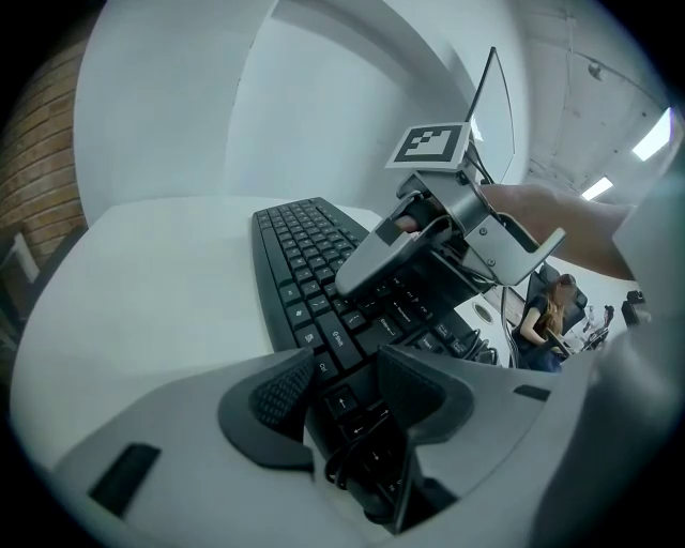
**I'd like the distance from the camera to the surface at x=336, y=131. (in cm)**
48.7 centimeters.

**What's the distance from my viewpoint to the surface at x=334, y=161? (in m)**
0.569 meters.

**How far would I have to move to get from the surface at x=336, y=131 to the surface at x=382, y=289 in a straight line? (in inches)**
25.6 inches.

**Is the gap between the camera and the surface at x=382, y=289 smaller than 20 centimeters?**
Yes.

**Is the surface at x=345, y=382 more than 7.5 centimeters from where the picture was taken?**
Yes.

